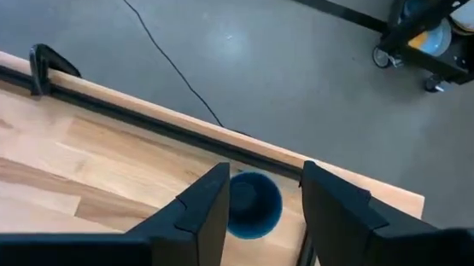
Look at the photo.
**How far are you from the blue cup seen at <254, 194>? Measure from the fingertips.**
30.5 cm.

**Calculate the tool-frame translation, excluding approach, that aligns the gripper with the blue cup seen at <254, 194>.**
Right by 0.1 cm and down by 17.5 cm.

